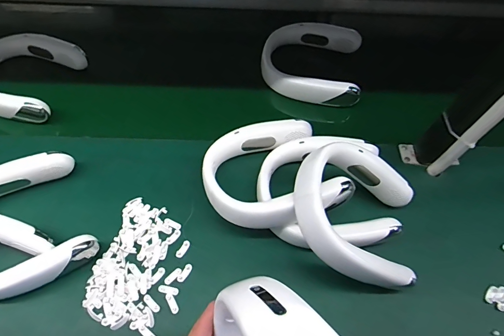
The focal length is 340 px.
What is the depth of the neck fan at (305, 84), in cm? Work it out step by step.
Edges: (263, 46), (360, 46)
Physical size ≈ 20.6 cm
Size in the image = 360 - 263 = 97 px
Depth = focal length * physical size / size in the image = 340 * 20.6 / 97 = 72.2 cm
